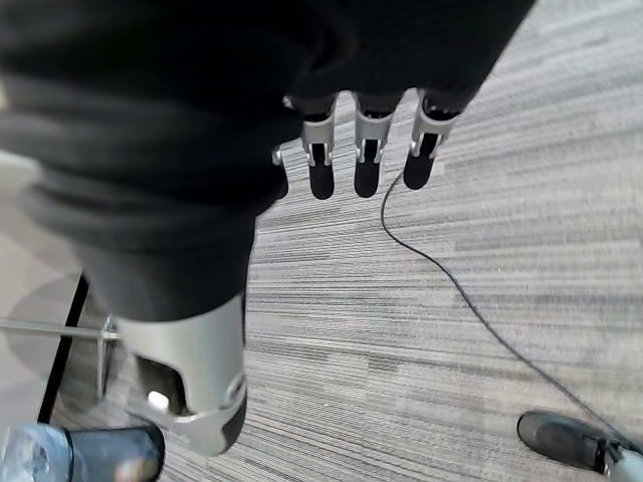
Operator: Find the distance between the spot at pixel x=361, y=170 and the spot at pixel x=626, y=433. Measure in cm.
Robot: approx. 60.0 cm
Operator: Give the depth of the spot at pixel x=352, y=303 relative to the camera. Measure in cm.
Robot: approx. 73.0 cm
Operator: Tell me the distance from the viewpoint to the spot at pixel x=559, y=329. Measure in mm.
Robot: approx. 523 mm
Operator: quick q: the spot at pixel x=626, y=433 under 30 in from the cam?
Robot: yes
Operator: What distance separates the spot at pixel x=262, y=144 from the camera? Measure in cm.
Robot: approx. 6.0 cm
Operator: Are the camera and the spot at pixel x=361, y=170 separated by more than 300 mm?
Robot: no
